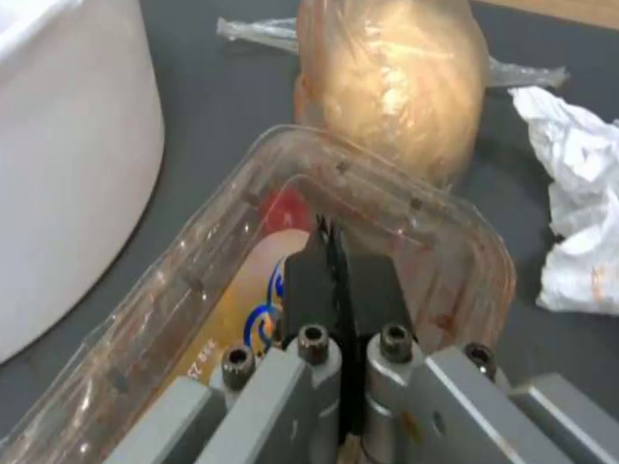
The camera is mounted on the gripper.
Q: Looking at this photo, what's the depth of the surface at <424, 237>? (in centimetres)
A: 16.7 centimetres.
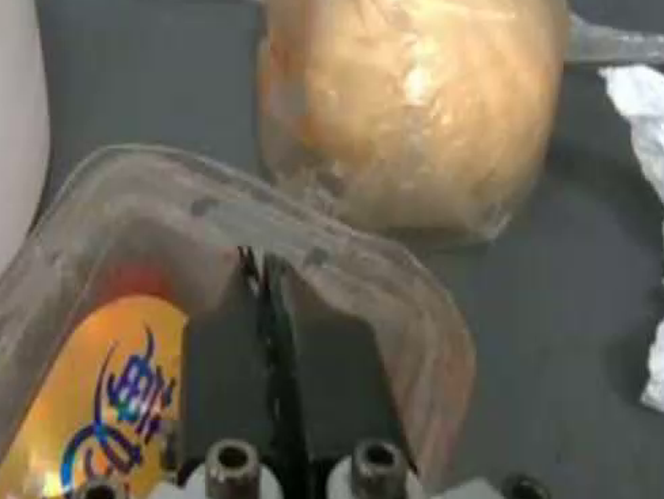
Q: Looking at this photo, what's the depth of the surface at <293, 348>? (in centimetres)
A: 11.3 centimetres.
